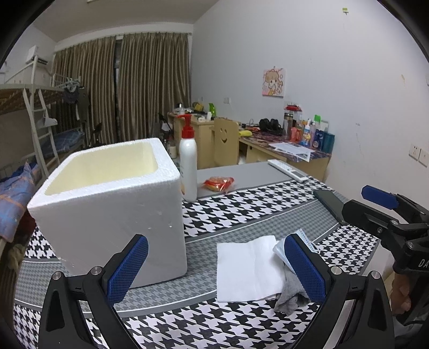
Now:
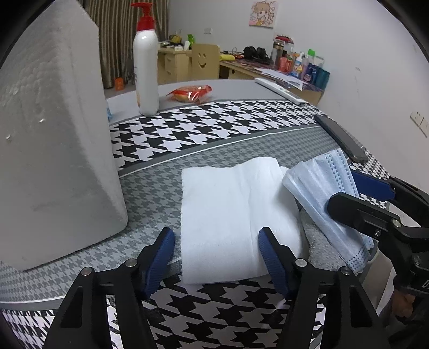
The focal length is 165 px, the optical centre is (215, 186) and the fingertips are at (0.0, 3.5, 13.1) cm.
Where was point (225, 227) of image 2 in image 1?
[240, 276]
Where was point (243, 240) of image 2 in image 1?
[250, 282]
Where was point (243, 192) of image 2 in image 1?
[252, 257]
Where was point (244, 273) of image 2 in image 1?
[250, 298]
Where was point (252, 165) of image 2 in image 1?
[258, 241]
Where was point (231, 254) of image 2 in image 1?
[243, 288]
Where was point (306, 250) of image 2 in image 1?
[284, 287]
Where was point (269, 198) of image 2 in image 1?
[267, 259]
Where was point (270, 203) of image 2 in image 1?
[267, 262]
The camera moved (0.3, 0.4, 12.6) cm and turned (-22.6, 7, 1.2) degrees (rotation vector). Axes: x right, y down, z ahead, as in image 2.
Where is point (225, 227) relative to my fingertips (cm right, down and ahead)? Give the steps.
Same point in image 1: (240, 276)
Lens distortion: too large to triangulate
Depth: about 13.4 cm
Right of the camera = (x - centre x) * depth / focal length = (225 - 215) * 13.4 / 165 = 0.8 cm
Down from the camera = (y - centre y) * depth / focal length = (227 - 186) * 13.4 / 165 = 3.3 cm
Offset = (right, down, depth) - fingertips = (0.8, 3.3, 13.4) - (0.0, 3.5, 13.1) = (0.8, -0.2, 0.3) cm
Between the fingers? yes
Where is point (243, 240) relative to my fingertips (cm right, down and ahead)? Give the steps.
Same point in image 1: (250, 282)
Lens distortion: too large to triangulate
Depth: about 12.8 cm
Right of the camera: about 2.3 cm
Down from the camera: about 4.4 cm
Offset = (right, down, depth) - fingertips = (2.3, 4.4, 12.8) - (0.0, 3.5, 13.1) = (2.3, 0.9, -0.3) cm
Between the fingers? maybe
